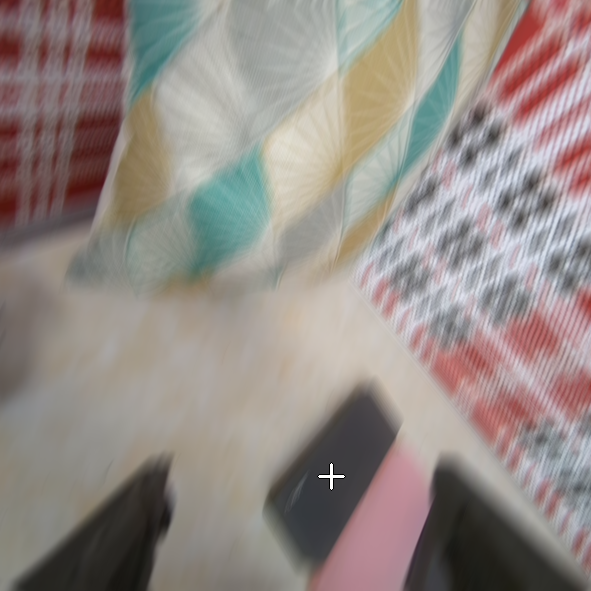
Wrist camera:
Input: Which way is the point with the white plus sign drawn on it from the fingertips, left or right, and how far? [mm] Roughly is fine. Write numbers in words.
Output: Right thirty-five millimetres
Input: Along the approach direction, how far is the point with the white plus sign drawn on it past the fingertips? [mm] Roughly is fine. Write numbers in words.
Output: One hundred sixty-two millimetres
